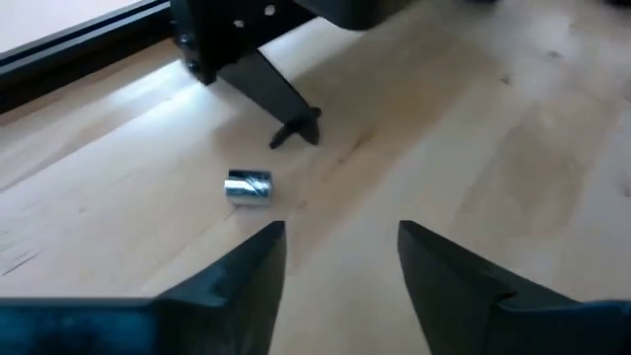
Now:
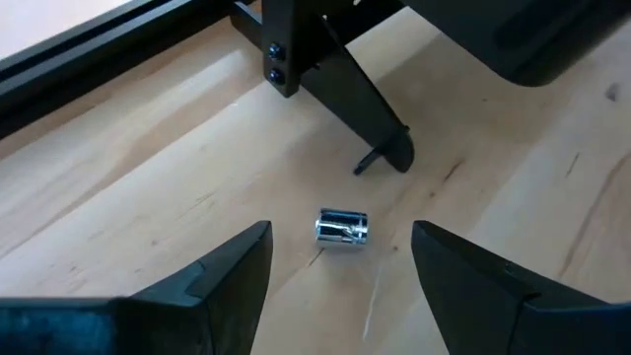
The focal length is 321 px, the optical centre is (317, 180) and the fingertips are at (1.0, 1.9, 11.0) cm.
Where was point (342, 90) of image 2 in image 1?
[254, 76]
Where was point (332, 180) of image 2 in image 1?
[250, 154]
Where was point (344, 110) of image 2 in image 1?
[259, 96]
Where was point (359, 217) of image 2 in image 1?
[262, 174]
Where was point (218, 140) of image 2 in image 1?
[151, 126]
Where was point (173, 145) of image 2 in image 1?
[111, 132]
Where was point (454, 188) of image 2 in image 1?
[361, 156]
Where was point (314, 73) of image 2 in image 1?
[231, 67]
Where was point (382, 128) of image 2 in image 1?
[292, 109]
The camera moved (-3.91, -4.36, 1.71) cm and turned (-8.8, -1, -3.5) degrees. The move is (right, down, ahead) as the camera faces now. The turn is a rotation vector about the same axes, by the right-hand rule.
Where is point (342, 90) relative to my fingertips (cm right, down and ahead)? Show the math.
Match in image 1: (254, 76)
Lens distortion: small
Corrected for the turn = (254, 76) rotated by (8.8, 1, 3.5) degrees = (264, 15)
Parallax in x = 264 - 342 = -78 px
Pixels from centre = 264 - 317 = -53 px
Depth = (focal length × move right - pixels from centre × move ahead) / parallax = (321 × (-3.91) - (-53) × 1.71) / (-78) = (-1255.11 - (-90.63)) / (-78) = -1164.48 / (-78) = 14.9 cm
Right of the camera = (x - centre x) × depth / focal length = (342 - 317) × 14.9 / 321 = 1.2 cm
Down from the camera = (y - centre y) × depth / focal length = (90 - 180) × 14.9 / 321 = -4.2 cm
Offset = (right, down, depth) - fingertips = (1.2, -4.2, 14.9) - (1.0, 1.9, 11.0) = (0.2, -6.1, 3.9) cm
Between the fingers? no
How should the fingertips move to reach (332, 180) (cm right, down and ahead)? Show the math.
Match in image 1: (250, 154)
Lens distortion: small
Corrected for the turn = (250, 154) rotated by (8.8, 1, 3.5) degrees = (257, 100)
Parallax in y = 100 - 180 = -80 px
Pixels from centre = 100 - 180 = -80 px
Depth = (focal length × move down - pixels from centre × move ahead) / parallax = (321 × (-4.36) - (-80) × 1.71) / (-80) = (-1399.56 - (-136.8)) / (-80) = -1262.76 / (-80) = 15.8 cm
Right of the camera = (x - centre x) × depth / focal length = (332 - 317) × 15.8 / 321 = 0.7 cm
Down from the camera = (y - centre y) × depth / focal length = (180 - 180) × 15.8 / 321 = 0.0 cm
Offset = (right, down, depth) - fingertips = (0.7, 0.0, 15.8) - (1.0, 1.9, 11.0) = (-0.3, -1.9, 4.8) cm
Between the fingers? no
